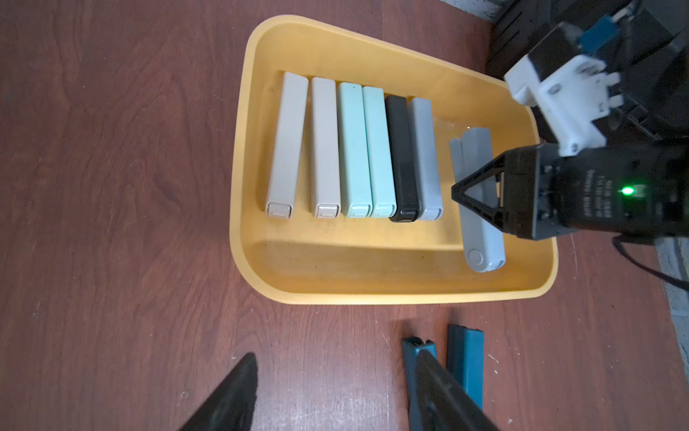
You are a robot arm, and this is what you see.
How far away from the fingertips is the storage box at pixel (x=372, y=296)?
108 millimeters
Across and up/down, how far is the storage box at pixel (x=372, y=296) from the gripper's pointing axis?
26 millimeters to the right / 56 millimeters down
